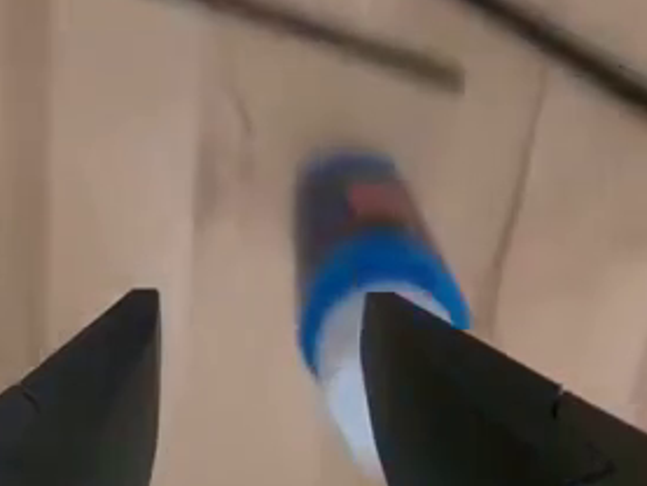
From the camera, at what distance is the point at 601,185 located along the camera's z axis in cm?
22.5

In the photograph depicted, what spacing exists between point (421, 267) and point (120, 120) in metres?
0.103

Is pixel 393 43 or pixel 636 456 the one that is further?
pixel 393 43

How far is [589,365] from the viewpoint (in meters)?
0.248

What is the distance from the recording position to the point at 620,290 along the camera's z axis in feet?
0.781

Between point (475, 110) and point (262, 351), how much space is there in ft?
0.313

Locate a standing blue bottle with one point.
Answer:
(367, 274)

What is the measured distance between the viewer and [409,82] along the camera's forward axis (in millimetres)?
210

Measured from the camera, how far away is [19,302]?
22.7cm

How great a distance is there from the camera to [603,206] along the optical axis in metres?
0.227

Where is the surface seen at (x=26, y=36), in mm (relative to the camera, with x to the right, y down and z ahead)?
(-81, -57, 197)

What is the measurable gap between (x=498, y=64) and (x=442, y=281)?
0.276 ft

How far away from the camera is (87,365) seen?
0.075m

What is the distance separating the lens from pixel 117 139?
210 millimetres

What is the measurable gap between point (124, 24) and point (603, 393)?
7.19 inches

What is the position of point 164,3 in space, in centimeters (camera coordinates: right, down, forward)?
(-4.2, -6.4, 19.6)

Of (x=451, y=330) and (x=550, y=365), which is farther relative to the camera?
(x=550, y=365)

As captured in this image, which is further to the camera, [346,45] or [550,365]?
[550,365]
